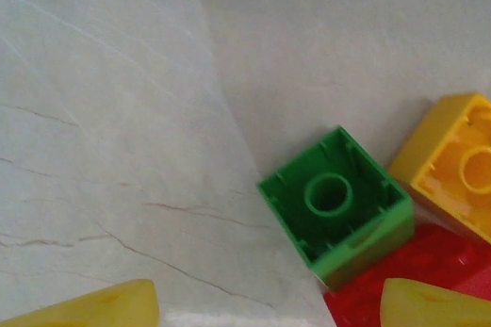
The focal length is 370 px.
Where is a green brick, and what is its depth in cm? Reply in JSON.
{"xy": [341, 209], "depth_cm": 10.0}
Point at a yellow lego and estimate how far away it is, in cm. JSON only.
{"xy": [469, 163], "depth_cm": 10.5}
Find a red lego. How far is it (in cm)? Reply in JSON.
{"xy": [444, 259], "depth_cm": 10.4}
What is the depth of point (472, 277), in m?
0.096
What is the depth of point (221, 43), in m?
0.116
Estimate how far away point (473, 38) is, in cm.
12.1
